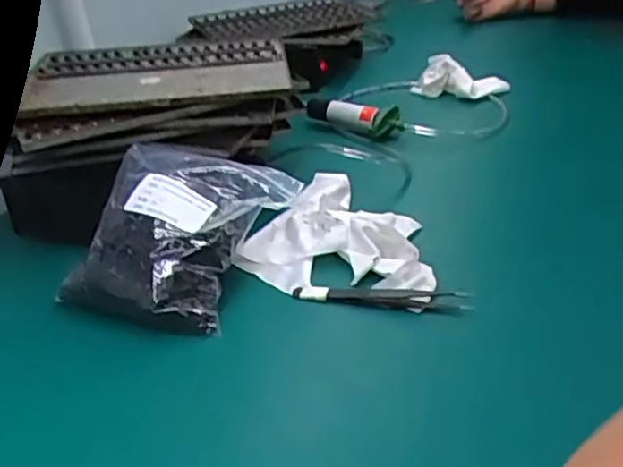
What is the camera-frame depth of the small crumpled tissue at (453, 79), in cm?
82.6
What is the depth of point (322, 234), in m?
0.532
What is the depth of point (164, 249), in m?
0.468
